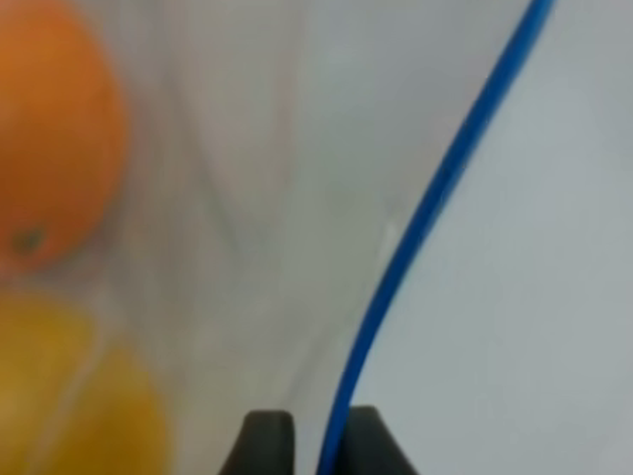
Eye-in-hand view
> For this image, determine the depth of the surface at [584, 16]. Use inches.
about 9.1 inches
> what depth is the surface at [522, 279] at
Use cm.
about 22.5 centimeters
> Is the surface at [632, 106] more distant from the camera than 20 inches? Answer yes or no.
no
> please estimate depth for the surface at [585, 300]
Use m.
about 0.222 meters
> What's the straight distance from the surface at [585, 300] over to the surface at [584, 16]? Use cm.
about 7.4 centimeters
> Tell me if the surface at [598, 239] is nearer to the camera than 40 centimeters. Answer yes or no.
yes
